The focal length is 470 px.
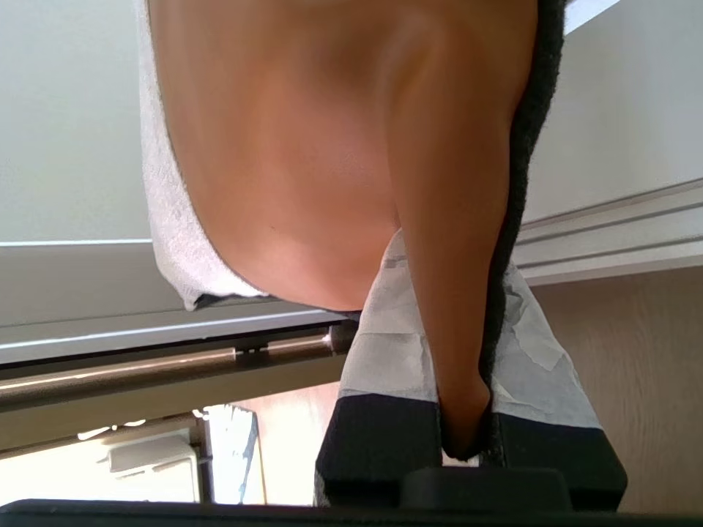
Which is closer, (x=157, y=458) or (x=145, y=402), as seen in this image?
(x=145, y=402)

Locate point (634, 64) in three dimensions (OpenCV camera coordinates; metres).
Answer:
(0.355, -0.250, 0.555)

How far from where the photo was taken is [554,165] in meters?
0.68

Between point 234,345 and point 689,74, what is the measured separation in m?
0.76

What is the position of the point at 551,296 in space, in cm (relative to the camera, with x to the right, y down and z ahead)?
(34.2, 5.5, 77.3)

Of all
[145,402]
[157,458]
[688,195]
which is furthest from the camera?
[157,458]

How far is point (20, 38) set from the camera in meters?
0.55

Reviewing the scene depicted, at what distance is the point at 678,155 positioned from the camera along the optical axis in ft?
1.71

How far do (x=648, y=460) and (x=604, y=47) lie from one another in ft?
1.92

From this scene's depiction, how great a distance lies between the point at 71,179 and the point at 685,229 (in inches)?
28.14

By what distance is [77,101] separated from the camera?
1.861 feet

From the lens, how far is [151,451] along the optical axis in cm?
451.2

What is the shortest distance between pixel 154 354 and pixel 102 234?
25.2 centimetres

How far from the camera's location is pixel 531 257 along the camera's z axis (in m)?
0.73

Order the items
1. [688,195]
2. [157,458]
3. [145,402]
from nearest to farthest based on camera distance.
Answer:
1. [688,195]
2. [145,402]
3. [157,458]

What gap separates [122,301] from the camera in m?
0.59

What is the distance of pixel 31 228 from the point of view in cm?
54.7

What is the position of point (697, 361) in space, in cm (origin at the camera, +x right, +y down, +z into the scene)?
(45.6, 12.9, 57.3)

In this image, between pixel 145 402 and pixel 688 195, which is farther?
pixel 145 402

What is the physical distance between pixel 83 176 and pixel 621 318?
2.411 ft

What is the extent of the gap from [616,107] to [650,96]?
0.04 meters

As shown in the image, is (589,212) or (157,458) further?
(157,458)

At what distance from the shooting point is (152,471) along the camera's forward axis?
4.40 meters
